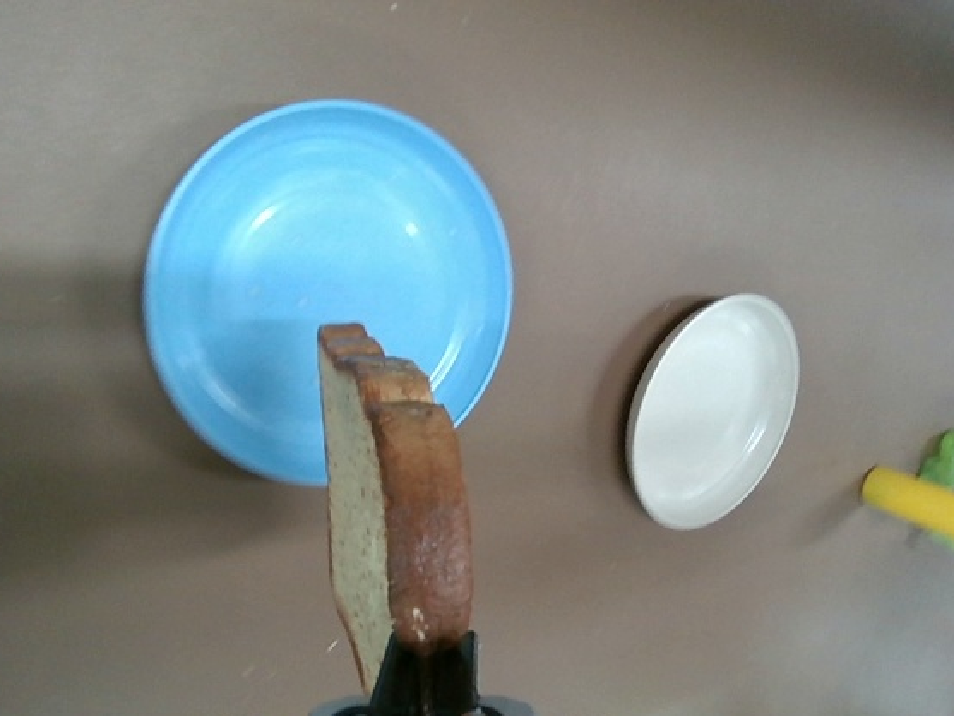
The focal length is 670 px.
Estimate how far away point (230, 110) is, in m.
0.317
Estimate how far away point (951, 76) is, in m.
0.637
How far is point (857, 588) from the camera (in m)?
0.870
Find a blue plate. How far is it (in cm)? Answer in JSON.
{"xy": [333, 213], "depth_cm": 34.9}
